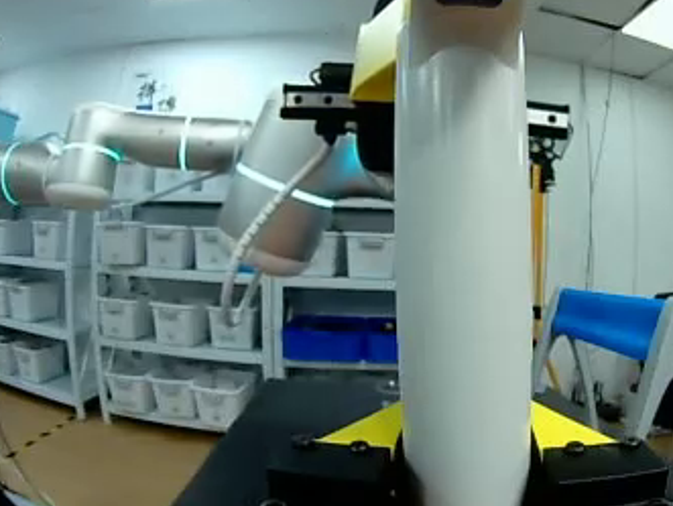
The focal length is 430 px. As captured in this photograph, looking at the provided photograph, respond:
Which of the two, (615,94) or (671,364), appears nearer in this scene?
(671,364)

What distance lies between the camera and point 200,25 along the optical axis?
2708 millimetres

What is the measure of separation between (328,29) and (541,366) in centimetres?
280.6

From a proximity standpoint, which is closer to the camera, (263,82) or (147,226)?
(147,226)

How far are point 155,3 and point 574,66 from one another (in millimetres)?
3071

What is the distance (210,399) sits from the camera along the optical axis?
220.5 cm

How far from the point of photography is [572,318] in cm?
52.5

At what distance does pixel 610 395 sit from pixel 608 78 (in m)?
2.467

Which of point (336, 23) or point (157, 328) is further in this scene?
point (336, 23)

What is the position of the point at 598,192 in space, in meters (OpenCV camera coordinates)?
(1.832, -0.448, 2.612)

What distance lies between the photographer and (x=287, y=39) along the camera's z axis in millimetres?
2820

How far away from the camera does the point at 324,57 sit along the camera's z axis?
279.2cm

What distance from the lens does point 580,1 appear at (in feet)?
6.227

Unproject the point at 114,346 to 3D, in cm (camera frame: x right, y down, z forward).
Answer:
(-150.5, 58.2, 251.9)

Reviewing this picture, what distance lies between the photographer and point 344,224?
8.641ft

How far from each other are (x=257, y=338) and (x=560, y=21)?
266.7 cm

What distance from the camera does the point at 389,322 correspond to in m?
2.615
